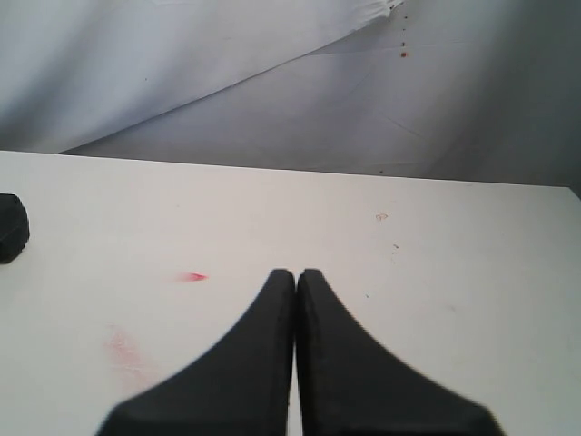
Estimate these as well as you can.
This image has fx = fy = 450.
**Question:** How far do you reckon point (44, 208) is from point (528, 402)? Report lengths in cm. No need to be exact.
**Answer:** 58 cm

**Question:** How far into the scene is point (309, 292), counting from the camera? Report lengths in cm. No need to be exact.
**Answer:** 10 cm

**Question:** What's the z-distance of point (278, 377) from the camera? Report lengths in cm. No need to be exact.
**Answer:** 7 cm

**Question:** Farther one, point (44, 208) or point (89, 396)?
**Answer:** point (44, 208)

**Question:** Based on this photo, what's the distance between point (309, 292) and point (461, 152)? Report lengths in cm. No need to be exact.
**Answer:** 97 cm

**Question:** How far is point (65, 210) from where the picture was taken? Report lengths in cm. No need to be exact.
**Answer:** 59 cm

